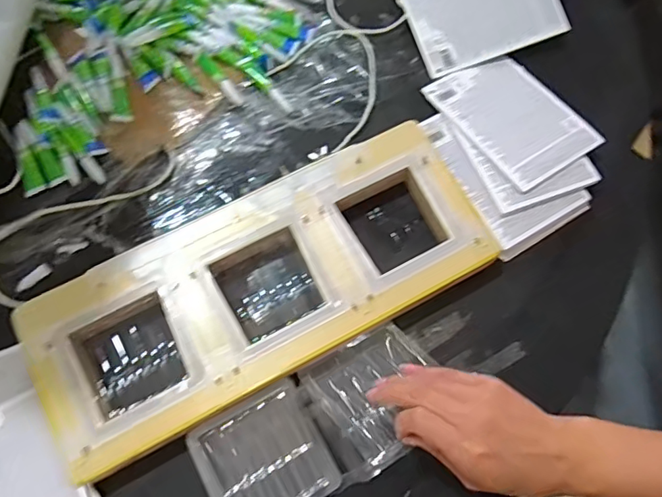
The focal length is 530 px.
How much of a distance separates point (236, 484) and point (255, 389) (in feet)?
0.27

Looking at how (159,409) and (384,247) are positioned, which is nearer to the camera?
(159,409)

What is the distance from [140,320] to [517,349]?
1.174 feet

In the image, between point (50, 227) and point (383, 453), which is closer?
point (383, 453)

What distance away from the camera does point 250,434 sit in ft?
1.56

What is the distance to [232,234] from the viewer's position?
1.660ft

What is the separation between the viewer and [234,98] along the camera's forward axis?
0.58m

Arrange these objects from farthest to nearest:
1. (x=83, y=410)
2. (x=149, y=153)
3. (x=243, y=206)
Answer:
(x=149, y=153) → (x=243, y=206) → (x=83, y=410)

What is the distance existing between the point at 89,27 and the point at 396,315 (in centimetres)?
45.9

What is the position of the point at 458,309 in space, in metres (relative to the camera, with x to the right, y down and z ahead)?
(0.127, 0.059, 0.518)

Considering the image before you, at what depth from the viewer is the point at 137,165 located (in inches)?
22.08

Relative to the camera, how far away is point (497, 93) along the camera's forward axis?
58.6cm

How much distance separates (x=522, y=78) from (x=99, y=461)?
0.57 meters

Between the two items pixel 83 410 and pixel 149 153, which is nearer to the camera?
pixel 83 410

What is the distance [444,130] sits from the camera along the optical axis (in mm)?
572

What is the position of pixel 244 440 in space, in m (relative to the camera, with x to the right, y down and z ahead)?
(-0.076, 0.169, 0.474)

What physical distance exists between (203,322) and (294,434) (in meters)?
0.13

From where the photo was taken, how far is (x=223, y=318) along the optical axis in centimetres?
48.1

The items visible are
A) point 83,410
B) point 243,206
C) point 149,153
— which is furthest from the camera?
point 149,153

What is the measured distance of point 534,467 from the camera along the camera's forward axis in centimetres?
36.0

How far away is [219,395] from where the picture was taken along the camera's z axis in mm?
464

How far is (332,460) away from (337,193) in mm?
246

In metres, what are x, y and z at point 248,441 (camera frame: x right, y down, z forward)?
(-0.073, 0.171, 0.474)
